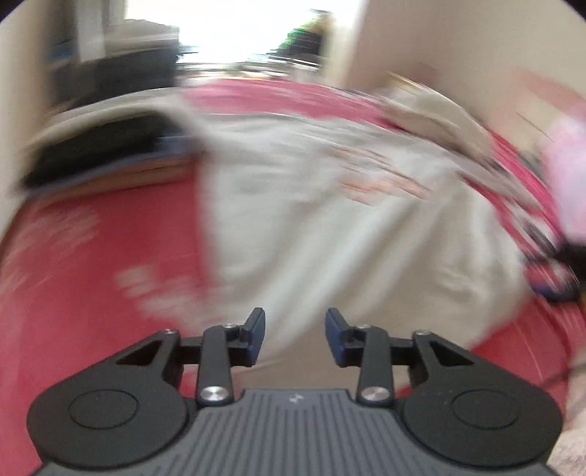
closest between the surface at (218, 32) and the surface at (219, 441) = the surface at (219, 441)
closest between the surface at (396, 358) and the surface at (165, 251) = the surface at (396, 358)
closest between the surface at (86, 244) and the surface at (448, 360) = the surface at (448, 360)
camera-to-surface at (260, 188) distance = 35.8 centimeters
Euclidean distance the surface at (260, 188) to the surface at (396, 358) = 30.6 centimeters
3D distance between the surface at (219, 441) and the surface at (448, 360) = 7.5 centimeters
